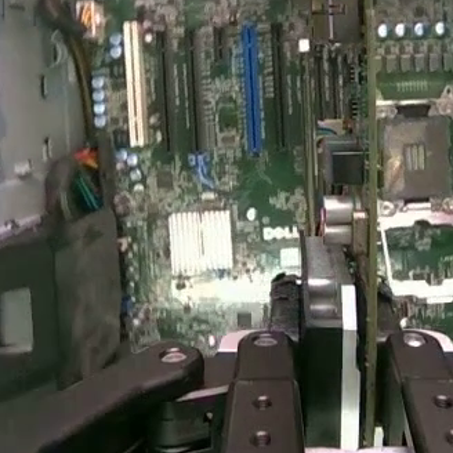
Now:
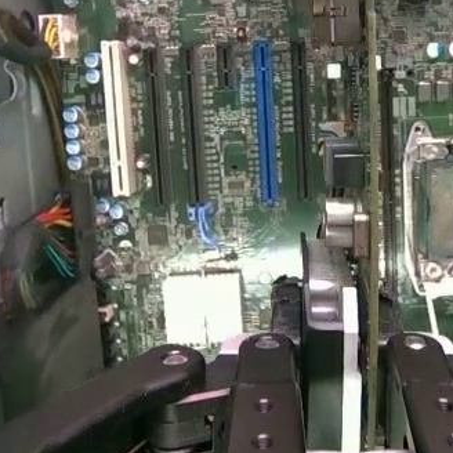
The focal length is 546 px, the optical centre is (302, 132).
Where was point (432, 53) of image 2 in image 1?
[382, 33]
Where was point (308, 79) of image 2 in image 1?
[285, 55]
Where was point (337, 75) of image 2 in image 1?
[306, 49]
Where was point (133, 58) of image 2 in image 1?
[148, 37]
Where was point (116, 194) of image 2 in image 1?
[133, 144]
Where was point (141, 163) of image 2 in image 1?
[153, 120]
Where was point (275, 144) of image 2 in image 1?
[259, 106]
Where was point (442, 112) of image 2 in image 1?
[391, 80]
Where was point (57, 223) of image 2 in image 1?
[87, 163]
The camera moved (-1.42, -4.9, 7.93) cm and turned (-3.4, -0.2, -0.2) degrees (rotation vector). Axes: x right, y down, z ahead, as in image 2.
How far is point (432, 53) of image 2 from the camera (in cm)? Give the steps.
Same point in image 1: (382, 33)
Lens distortion: small
Corrected for the turn = (382, 33) rotated by (3.4, 0.2, 0.2) degrees = (385, -1)
Disparity in y = -1 - 53 = -54 px
Pixels from centre = -1 - 132 = -133 px
Depth = (focal length × move down - pixels from centre × move ahead) / disparity = (546 × (-4.9) - (-133) × 7.93) / (-54) = (-2675.4 - (-1054.69)) / (-54) = -1620.71 / (-54) = 30.0 cm
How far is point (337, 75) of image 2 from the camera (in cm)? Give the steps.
Same point in image 1: (306, 49)
Lens distortion: small
Corrected for the turn = (306, 49) rotated by (3.4, 0.2, 0.2) degrees = (308, 16)
Disparity in y = 16 - 75 = -59 px
Pixels from centre = 16 - 132 = -116 px
Depth = (focal length × move down - pixels from centre × move ahead) / disparity = (546 × (-4.9) - (-116) × 7.93) / (-59) = (-2675.4 - (-919.88)) / (-59) = -1755.52 / (-59) = 29.8 cm
